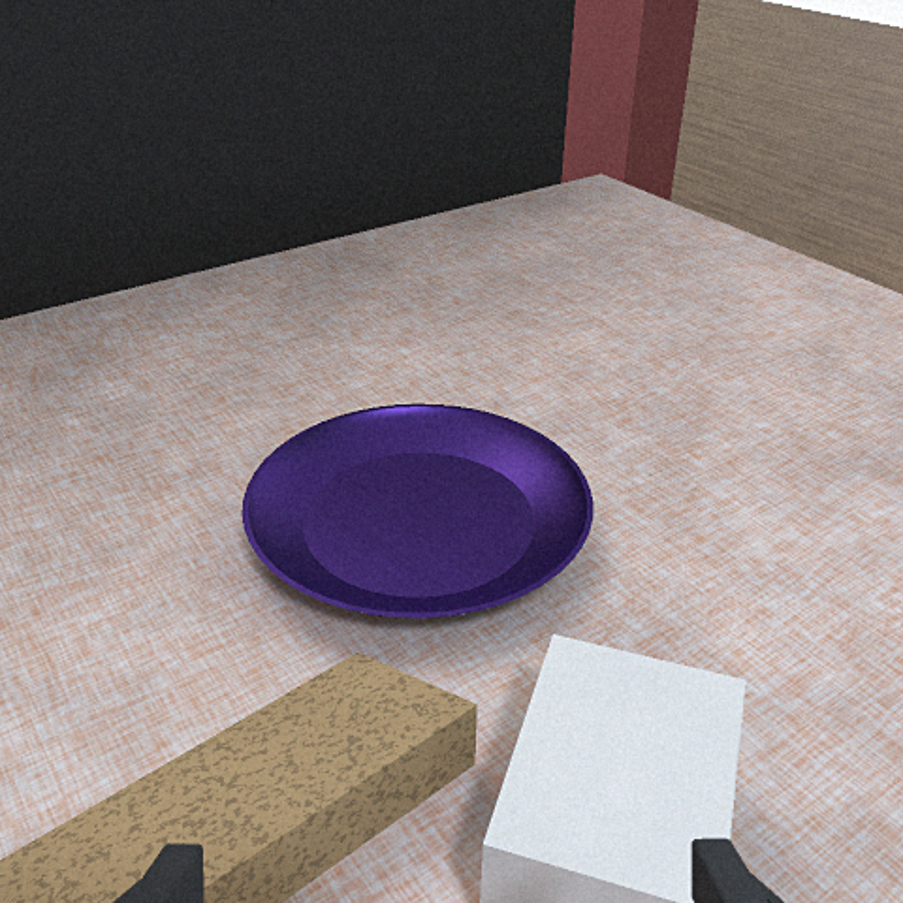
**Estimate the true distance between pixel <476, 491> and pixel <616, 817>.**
193 millimeters.

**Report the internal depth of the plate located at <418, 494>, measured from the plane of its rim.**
12 millimeters.

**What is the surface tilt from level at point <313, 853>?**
90 degrees.

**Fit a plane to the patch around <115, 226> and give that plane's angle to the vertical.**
0 degrees.

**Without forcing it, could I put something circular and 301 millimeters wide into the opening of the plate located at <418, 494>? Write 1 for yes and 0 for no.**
0

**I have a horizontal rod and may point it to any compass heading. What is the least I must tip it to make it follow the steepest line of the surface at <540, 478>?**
26 degrees.

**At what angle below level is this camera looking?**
34 degrees.

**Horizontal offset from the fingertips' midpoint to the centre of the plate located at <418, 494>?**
233 millimeters.

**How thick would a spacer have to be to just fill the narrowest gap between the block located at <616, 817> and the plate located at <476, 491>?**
42 millimeters.

